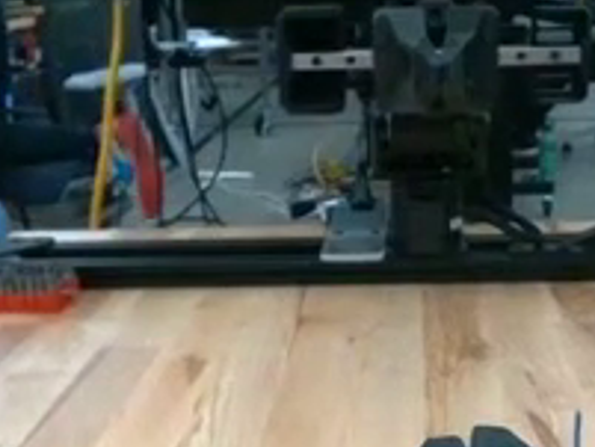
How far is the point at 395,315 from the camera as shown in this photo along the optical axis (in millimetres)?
675

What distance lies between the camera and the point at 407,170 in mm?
742

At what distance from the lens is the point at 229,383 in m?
0.58

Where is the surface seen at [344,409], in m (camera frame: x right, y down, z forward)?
(0.028, 0.106, 0.538)

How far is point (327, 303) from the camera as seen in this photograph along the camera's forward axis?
70.1 centimetres

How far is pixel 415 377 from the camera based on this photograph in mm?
574

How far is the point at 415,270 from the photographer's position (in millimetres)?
734

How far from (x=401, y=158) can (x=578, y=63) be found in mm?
185

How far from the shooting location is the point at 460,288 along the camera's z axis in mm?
724

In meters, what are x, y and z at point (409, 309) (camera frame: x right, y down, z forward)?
(0.083, 0.063, 0.687)

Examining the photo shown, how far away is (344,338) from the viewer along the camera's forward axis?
2.091 ft

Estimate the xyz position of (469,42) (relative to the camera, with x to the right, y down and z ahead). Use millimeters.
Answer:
(100, -103, 555)

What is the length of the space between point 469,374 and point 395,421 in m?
0.08

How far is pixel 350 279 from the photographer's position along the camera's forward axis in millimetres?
742

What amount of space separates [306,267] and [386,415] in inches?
9.12
